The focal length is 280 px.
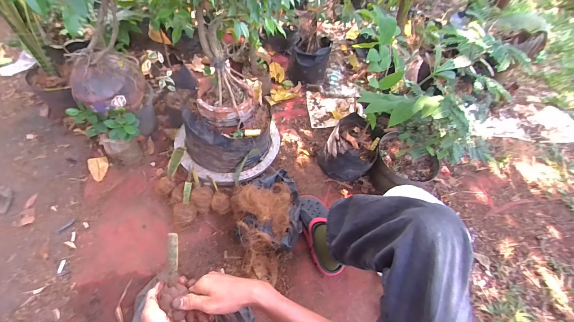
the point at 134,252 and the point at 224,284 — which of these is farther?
the point at 134,252

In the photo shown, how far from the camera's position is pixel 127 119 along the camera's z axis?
0.924 meters

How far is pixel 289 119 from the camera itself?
121.3cm

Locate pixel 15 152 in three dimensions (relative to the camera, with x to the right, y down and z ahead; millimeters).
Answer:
(-972, -30, 1021)

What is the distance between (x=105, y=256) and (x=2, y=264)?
0.867ft

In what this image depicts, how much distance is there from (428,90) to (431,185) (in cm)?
36.8

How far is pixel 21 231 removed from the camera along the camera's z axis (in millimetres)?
856

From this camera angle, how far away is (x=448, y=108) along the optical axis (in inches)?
25.26

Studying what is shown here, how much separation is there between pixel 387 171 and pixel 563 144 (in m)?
0.914

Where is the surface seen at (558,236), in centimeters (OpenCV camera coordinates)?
(91.0, 25.3, 95.6)

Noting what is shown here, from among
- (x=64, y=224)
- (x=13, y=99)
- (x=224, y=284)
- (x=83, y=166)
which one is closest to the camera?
(x=224, y=284)

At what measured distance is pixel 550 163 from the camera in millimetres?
1169

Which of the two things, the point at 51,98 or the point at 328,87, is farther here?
the point at 328,87

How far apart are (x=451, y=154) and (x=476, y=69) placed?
23.1 cm

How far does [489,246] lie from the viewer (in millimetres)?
949

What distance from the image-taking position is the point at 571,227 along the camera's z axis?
3.166 feet

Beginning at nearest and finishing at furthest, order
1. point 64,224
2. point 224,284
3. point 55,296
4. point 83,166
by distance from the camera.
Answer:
point 224,284 → point 55,296 → point 64,224 → point 83,166

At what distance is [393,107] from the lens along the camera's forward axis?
735 mm

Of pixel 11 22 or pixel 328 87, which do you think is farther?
pixel 328 87

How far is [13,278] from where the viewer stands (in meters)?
0.793

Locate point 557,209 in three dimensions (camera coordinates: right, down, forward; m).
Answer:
(0.958, 0.173, 1.008)

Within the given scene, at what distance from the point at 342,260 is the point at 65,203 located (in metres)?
0.894

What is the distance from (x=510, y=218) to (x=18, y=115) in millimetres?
1886
